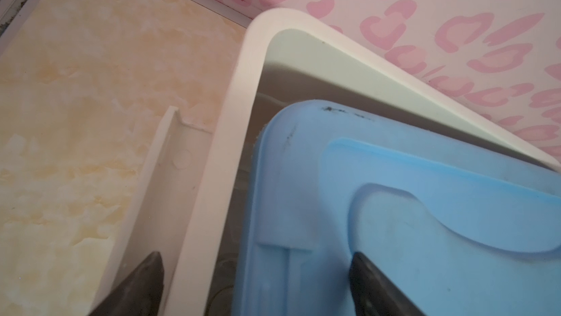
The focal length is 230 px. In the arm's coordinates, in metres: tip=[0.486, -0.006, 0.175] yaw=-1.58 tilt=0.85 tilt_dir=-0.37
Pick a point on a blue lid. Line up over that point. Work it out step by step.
Blue lid: pixel (466, 222)
Spot straight below the gripper: (252, 266)
Error right in the picture ≈ 0.128 m
Error up in the picture ≈ 0.014 m
Picture right, in the arm's axes = (cos(yaw), sin(yaw)) = (cos(-1.58), sin(-1.58)) = (-0.009, -1.000)
Picture up, in the arm's axes = (-sin(yaw), cos(yaw)) = (1.000, -0.009)
Move = error right × picture right + error up × picture up = 0.128 × (-0.009, -1.000) + 0.014 × (1.000, -0.009) = (0.013, -0.128) m
Goal = tip + move = (0.486, -0.006) + (0.013, -0.128) = (0.499, -0.134) m
Length of the move = √(0.013² + (-0.128)²) = 0.129 m
Lined up already (within 0.02 m)? 0.129 ≥ 0.02, so no
